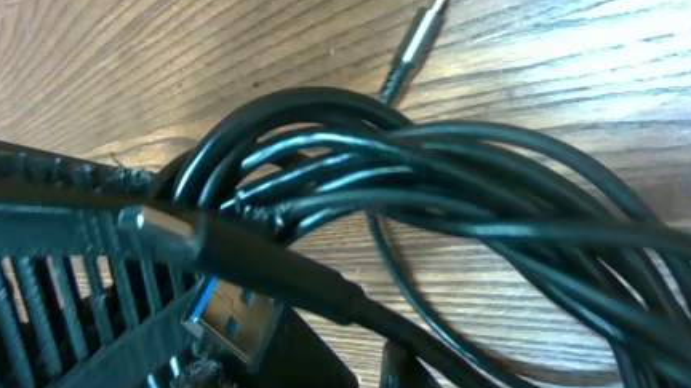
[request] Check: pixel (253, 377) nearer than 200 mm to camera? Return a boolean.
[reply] true
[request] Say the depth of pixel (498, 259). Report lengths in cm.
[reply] Maybe 19.9 cm.
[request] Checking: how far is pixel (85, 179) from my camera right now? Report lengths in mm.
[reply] Around 102 mm.
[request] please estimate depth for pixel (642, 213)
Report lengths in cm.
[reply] Maybe 16.6 cm.
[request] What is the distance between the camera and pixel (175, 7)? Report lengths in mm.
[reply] 277 mm.
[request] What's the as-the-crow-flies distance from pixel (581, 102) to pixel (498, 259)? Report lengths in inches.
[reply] Around 2.5 in, point to point.
